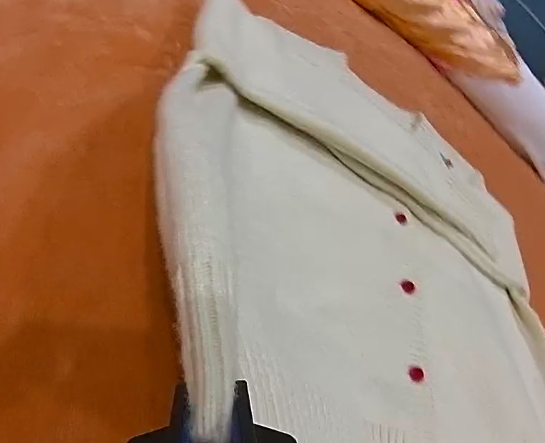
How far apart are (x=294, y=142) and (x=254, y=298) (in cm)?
16.3

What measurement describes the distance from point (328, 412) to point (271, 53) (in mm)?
336

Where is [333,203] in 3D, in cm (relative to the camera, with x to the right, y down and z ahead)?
(4.7, -1.4, 34.0)

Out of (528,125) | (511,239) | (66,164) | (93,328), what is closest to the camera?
(93,328)

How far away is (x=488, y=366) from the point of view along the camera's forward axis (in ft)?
1.152

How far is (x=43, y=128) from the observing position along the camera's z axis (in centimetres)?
24.9

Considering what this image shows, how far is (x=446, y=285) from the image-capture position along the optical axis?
1.242 feet

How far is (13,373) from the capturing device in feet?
0.538

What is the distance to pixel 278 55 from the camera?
42.7cm

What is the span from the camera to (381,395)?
0.250m

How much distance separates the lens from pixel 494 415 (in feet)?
1.040

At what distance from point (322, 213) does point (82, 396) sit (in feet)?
0.689

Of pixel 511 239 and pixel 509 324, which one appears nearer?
pixel 509 324

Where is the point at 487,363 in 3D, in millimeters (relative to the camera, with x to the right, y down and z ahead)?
(200, 120, 353)

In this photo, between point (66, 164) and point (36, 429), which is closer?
point (36, 429)

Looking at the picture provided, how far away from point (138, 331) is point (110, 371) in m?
0.027

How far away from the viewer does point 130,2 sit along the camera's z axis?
389 mm
